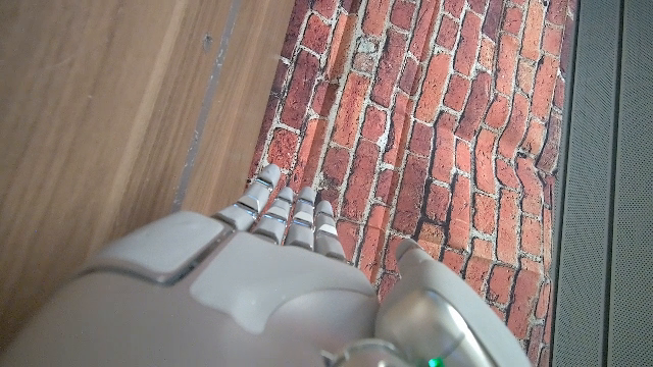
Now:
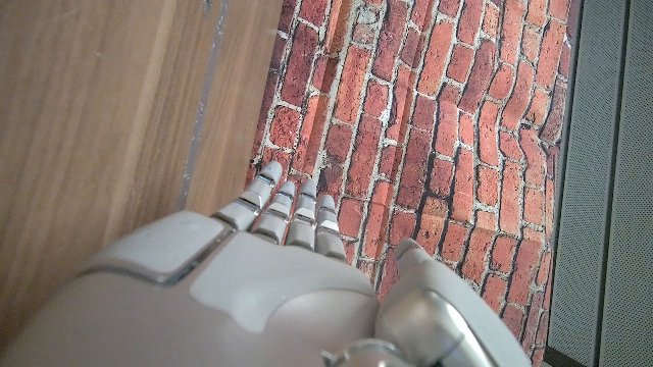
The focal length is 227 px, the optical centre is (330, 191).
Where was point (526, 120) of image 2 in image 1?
[523, 149]
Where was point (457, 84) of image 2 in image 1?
[454, 112]
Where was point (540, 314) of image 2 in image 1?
[540, 349]
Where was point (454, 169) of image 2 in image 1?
[451, 196]
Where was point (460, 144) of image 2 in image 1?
[457, 170]
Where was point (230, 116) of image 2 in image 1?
[226, 140]
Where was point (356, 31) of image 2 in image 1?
[356, 59]
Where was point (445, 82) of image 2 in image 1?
[442, 110]
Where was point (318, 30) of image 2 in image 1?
[320, 57]
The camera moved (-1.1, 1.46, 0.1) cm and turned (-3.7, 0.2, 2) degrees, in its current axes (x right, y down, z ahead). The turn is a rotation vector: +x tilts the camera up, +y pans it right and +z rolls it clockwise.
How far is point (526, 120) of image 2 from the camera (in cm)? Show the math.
Match in image 1: (523, 149)
Lens distortion: small
With the camera's turn undone = (523, 149) rotated by (3.7, -0.2, -2) degrees = (523, 127)
Disparity in y = 127 - 120 = 7 px, too small to triangulate
Depth by eye ≈ 65.4 cm
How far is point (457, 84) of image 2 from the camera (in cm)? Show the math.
Match in image 1: (454, 112)
Lens distortion: small, but non-square pixels can throw off triangulation
Depth by eye ≈ 61.1 cm
